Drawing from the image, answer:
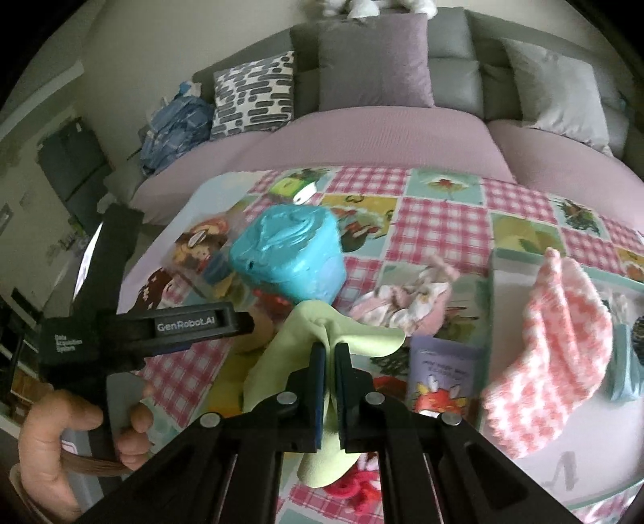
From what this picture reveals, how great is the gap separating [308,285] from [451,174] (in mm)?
321

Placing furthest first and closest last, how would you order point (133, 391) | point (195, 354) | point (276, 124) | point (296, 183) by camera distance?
point (276, 124), point (296, 183), point (195, 354), point (133, 391)

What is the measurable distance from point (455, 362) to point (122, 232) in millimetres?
248

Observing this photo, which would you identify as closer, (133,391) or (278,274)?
(133,391)

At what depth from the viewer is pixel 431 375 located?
0.157 meters

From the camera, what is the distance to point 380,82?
595 millimetres

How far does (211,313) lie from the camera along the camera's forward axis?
5.18 inches

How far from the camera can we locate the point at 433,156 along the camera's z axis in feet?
1.323

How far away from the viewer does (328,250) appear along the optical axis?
7.80 inches

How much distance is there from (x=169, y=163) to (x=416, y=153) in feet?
3.594

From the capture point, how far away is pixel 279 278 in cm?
17.2

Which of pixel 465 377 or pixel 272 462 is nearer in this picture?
pixel 272 462

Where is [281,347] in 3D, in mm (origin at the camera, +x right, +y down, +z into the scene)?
(-26, 36, 136)

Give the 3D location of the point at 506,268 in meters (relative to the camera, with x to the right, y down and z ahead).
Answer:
(0.188, -0.016, 0.208)

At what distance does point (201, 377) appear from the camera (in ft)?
0.738

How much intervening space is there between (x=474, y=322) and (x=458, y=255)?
8.3 centimetres

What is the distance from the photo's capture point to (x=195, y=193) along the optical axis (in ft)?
1.726

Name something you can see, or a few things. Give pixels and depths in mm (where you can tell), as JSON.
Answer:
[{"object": "pink checked cloth", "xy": [563, 342]}, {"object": "light green cloth", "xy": [298, 338], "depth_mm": 132}, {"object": "printed pouch", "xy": [438, 375], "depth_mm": 157}]
